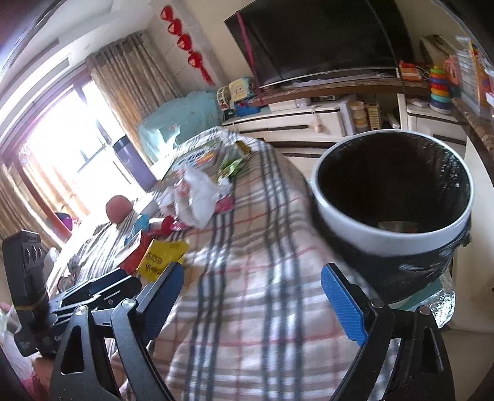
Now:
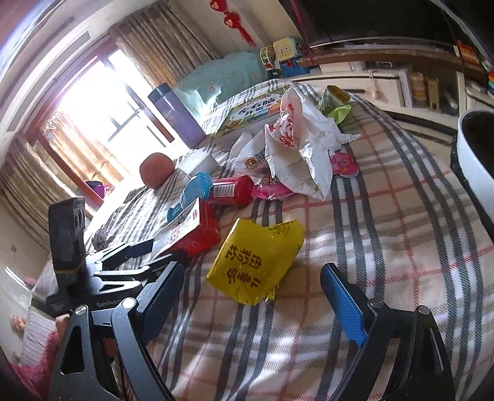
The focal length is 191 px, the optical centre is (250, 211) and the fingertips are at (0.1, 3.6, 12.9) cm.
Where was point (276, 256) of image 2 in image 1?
[170, 259]
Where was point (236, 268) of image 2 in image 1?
[150, 264]
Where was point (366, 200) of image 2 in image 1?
[232, 226]
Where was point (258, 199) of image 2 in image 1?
[175, 230]
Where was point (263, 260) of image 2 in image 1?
[163, 260]
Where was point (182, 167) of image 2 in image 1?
[135, 208]
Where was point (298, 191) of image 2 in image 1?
[189, 224]
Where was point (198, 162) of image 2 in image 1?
[145, 205]
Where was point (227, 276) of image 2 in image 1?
[145, 269]
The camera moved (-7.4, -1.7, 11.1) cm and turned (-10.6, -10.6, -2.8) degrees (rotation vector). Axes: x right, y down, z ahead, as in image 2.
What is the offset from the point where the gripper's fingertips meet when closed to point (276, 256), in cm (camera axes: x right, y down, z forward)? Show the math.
In image 1: (170, 259)
Lens distortion: too large to triangulate
Depth: about 11.9 cm
Right of the camera = (x - centre x) * depth / focal length = (276 - 250) * 11.9 / 191 = 1.6 cm
Down from the camera = (y - centre y) * depth / focal length = (256 - 211) * 11.9 / 191 = 2.8 cm
From the fingertips = (right, down, depth) - fingertips = (1.6, 2.8, 11.9) - (0.1, 3.6, 12.9) = (1.5, -0.8, -1.0) cm
Is that point where the fingertips would close? yes
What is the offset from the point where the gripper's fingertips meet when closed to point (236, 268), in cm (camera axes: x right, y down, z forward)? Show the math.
In image 1: (150, 264)
Lens distortion: too large to triangulate
Depth: about 11.3 cm
Right of the camera = (x - centre x) * depth / focal length = (236 - 250) * 11.3 / 191 = -0.8 cm
Down from the camera = (y - centre y) * depth / focal length = (268 - 211) * 11.3 / 191 = 3.4 cm
From the fingertips = (right, down, depth) - fingertips = (-0.8, 3.4, 11.3) - (0.1, 3.6, 12.9) = (-0.9, -0.2, -1.6) cm
Is that point where the fingertips would close? yes
